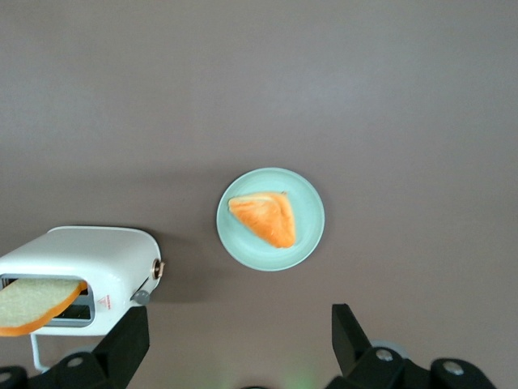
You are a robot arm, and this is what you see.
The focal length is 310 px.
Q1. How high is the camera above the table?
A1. about 58.3 cm

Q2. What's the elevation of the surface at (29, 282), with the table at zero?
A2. about 15.3 cm

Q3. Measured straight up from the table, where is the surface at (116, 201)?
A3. about 0.0 cm

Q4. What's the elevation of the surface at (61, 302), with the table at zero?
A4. about 19.1 cm

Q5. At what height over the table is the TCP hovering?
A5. about 44.3 cm

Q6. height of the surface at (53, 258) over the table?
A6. about 14.5 cm

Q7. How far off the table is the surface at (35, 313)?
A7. about 21.4 cm

